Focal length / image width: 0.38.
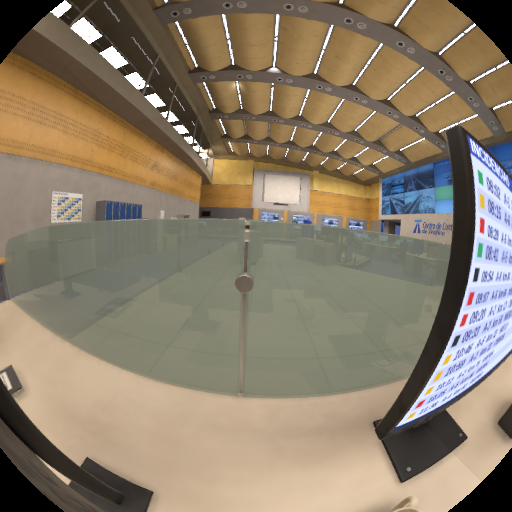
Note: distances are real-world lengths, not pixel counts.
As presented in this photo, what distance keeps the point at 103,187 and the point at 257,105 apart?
7.69 metres

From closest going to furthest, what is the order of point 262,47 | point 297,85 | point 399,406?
1. point 399,406
2. point 262,47
3. point 297,85

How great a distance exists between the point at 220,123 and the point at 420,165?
13.05 metres

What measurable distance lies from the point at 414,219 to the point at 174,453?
45.781ft

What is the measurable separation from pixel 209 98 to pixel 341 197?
1354.5 centimetres

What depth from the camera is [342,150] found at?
10.92 m

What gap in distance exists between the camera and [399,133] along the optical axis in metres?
6.50

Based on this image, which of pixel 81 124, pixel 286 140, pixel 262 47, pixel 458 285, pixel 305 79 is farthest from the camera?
pixel 286 140

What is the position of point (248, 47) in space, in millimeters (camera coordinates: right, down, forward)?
(-242, -6716, 3566)

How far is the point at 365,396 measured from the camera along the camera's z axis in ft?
1.27

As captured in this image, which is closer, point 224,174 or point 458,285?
point 458,285

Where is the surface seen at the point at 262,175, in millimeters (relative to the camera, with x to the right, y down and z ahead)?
(553, -6843, 15406)

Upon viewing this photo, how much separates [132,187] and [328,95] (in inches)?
331.83

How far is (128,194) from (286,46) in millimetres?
7304

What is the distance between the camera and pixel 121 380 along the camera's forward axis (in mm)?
381

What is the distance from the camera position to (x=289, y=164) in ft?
50.56

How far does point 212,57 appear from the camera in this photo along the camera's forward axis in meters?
4.05

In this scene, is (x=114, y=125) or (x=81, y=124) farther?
(x=114, y=125)

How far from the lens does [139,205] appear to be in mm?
5525

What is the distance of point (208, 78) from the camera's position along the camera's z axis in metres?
5.29

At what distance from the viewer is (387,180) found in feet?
39.17

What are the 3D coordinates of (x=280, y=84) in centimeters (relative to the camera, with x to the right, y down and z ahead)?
(98.1, -687.0, 551.6)

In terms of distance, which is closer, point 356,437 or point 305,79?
point 356,437
